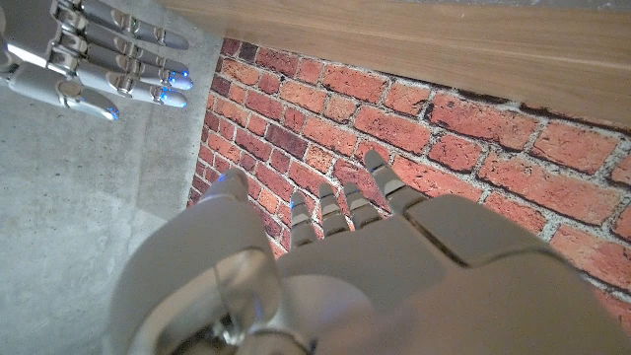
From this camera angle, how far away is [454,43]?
30.8cm

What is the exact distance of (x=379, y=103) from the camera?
1.762 feet

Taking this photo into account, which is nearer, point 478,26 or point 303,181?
point 478,26

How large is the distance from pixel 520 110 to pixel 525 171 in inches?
4.01

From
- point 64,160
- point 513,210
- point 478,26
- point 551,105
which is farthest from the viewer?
point 64,160

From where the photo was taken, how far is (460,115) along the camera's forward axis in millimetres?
451

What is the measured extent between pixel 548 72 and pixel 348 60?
36.5 centimetres

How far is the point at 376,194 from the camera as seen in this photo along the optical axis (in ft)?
1.810

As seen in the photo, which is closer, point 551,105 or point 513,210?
point 551,105

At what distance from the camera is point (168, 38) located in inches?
10.50

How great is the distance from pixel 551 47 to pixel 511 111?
196mm

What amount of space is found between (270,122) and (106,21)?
0.526m

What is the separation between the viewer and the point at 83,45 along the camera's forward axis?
0.212 metres

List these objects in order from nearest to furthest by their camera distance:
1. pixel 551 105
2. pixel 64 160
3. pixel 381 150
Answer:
pixel 551 105 < pixel 381 150 < pixel 64 160

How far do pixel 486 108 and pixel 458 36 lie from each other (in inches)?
8.19

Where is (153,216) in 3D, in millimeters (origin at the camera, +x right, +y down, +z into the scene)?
(-687, 131, 957)

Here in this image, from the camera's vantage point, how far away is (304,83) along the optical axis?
26.05 inches

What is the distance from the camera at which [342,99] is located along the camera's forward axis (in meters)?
0.590

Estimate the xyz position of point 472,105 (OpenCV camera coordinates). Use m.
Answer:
(0.325, -0.145, 0.439)

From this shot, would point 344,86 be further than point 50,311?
No

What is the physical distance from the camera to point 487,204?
43.2 cm

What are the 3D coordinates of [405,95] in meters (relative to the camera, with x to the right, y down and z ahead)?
(0.218, -0.187, 0.504)

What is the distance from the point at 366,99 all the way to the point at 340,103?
0.071 metres
